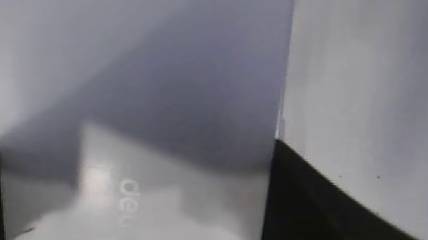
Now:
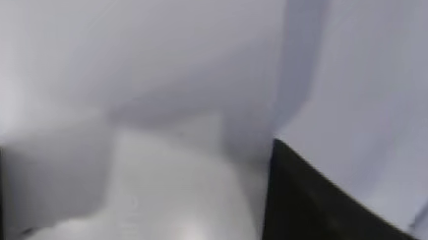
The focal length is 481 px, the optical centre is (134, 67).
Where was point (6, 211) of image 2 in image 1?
on the gripper
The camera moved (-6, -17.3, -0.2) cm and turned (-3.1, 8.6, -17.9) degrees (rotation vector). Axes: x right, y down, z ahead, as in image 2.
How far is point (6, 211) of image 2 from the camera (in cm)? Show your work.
Same point in image 1: it moves with the camera, so can't triangulate
Depth ≈ 11.3 cm
